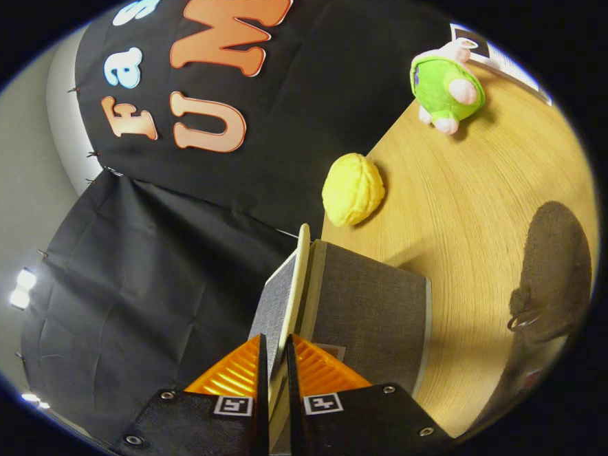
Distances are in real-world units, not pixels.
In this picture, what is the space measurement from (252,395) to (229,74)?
2.504 feet

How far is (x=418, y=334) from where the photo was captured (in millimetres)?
197

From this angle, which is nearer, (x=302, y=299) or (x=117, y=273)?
(x=302, y=299)

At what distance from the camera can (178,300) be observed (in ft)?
2.487

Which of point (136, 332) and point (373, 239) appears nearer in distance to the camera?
point (373, 239)

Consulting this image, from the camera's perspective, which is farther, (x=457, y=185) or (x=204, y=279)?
(x=204, y=279)

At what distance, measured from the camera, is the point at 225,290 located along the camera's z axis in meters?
0.831

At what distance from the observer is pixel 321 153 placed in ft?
2.405

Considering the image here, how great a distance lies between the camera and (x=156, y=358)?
0.593 m

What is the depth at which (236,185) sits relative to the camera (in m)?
0.973

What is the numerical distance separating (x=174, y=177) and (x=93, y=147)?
695 millimetres

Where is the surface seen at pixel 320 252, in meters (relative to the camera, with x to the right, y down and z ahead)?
(0.015, 0.023, 0.189)

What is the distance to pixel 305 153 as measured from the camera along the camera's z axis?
0.747 meters

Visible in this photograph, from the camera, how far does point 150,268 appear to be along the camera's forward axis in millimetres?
799

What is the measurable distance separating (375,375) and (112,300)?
1.054 meters

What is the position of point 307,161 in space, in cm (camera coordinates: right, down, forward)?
(1.6, -27.2, 78.1)

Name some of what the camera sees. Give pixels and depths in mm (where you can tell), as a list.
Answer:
- cream-edged lid [293,299]
- green-and-pink plush toy [444,88]
- light wood-grain table [481,212]
- grey woven-fabric storage box [371,308]: 185 mm
- yellow ridged ball [353,189]: 416 mm

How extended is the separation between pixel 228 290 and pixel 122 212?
78.2cm
